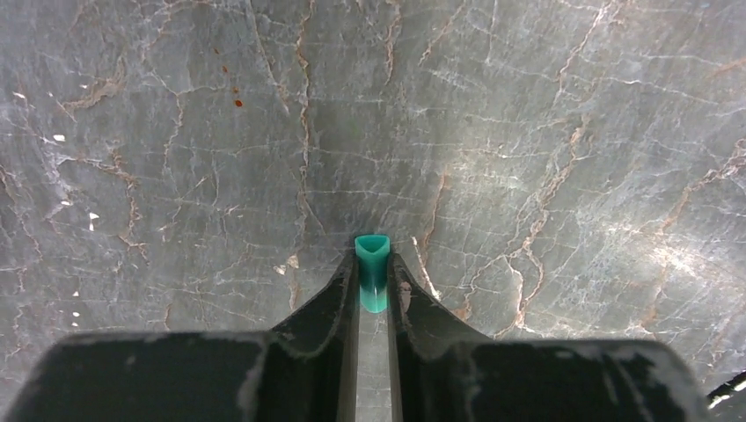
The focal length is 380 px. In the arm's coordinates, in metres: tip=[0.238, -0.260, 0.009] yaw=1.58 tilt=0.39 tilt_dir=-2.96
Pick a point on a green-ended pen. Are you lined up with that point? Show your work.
Green-ended pen: pixel (371, 243)
Going straight down, the gripper lands at: (374, 259)
Gap right in the image ≈ -0.001 m
Gap up in the image ≈ 0.009 m
Image right, in the arm's axes = (cos(yaw), sin(yaw)) = (cos(1.58), sin(1.58)) = (-0.009, 1.000)
Image up, in the arm's axes = (-sin(yaw), cos(yaw)) = (-1.000, -0.009)
Move = gap right × image right + gap up × image up = -0.001 × (-0.009, 1.000) + 0.009 × (-1.000, -0.009) = (-0.009, -0.001) m
Target = tip + move = (0.238, -0.260) + (-0.009, -0.001) = (0.229, -0.261) m
Distance to move = √((-0.009)² + (-0.001)²) = 0.009 m
Lined up (within 0.02 m)? 0.009 < 0.02, so yes
